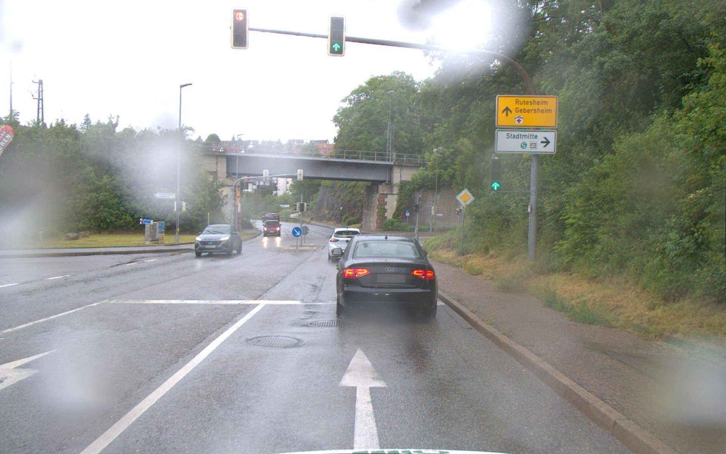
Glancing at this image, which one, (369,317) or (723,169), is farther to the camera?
(369,317)

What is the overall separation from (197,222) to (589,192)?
47842mm

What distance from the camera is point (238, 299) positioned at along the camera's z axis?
13.1 m

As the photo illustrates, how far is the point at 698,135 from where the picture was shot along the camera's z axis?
948 centimetres

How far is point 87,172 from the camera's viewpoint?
54526 mm

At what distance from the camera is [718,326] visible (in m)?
7.84

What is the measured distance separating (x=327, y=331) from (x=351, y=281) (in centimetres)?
92

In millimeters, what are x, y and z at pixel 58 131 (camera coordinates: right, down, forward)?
(-30404, -8578, 59810)

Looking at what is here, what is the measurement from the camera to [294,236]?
35463mm

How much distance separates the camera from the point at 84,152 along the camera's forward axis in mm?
55772

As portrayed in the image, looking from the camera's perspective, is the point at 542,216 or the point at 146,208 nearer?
the point at 542,216

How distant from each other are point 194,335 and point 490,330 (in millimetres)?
4264

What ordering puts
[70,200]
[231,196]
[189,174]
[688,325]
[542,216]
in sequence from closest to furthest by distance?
[688,325]
[542,216]
[70,200]
[189,174]
[231,196]

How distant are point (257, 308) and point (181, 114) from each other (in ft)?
103

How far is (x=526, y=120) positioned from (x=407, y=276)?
7.94m

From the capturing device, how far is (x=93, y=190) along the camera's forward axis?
54.0 m

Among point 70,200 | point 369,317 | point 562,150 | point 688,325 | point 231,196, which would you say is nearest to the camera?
point 688,325

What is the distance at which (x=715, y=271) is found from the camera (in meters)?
8.63

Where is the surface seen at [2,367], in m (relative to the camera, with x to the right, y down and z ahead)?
(-3.92, 1.47, 6.52)

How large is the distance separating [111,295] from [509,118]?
10622 millimetres

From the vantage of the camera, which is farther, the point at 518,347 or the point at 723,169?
the point at 723,169

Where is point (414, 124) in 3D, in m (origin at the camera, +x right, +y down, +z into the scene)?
(1.24, -2.54, 16.42)

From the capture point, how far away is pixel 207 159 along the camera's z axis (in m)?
70.3
